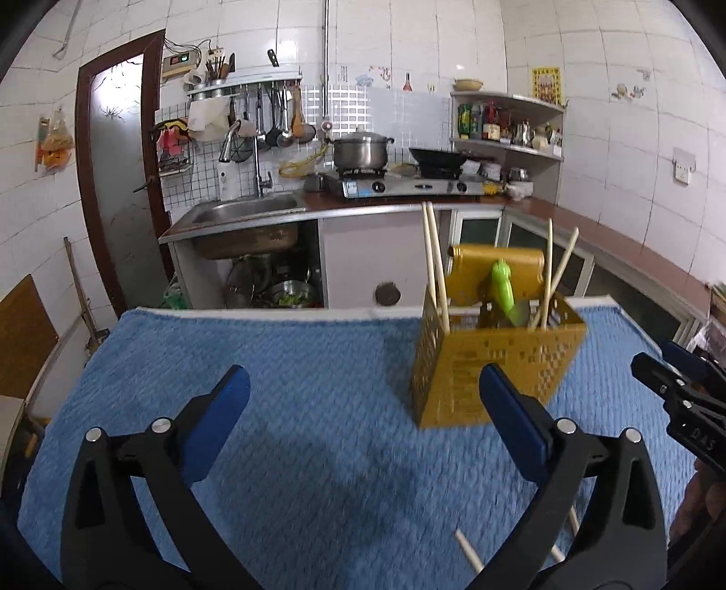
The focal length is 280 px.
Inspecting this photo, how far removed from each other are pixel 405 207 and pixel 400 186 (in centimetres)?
11.3

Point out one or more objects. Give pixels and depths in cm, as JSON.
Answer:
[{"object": "yellow perforated utensil holder", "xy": [463, 374], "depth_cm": 21.5}, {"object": "blue towel", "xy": [295, 386], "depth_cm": 30.4}]

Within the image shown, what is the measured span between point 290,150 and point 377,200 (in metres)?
0.611

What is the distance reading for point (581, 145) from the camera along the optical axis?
1.086m

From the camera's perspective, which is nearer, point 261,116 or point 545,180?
point 261,116

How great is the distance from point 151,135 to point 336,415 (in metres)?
1.509

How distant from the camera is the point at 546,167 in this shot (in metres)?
1.382

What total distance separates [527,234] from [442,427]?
1168 millimetres

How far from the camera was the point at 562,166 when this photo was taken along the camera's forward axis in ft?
4.181

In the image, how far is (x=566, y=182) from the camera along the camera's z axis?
4.198 ft

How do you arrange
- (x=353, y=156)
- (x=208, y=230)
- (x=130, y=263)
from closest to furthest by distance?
(x=208, y=230) → (x=353, y=156) → (x=130, y=263)

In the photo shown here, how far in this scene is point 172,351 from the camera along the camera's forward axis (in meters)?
0.333

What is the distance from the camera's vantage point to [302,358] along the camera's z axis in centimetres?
34.4

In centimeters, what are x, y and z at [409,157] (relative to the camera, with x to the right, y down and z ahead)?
(28.6, -79.6, 155.0)

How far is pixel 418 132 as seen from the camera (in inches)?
58.55

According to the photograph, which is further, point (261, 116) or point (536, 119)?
point (536, 119)

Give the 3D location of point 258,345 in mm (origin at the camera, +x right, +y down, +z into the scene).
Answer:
(-143, 77, 363)

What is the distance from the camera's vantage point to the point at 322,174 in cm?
133.2
